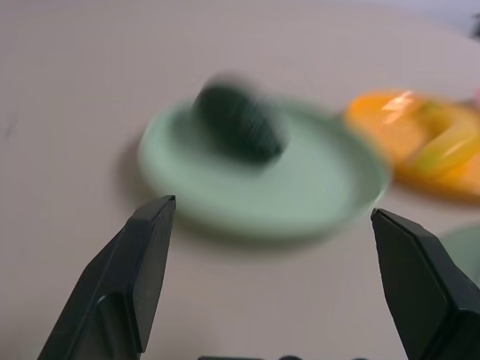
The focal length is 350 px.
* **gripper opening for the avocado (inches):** 1.8
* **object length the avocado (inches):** 3.1
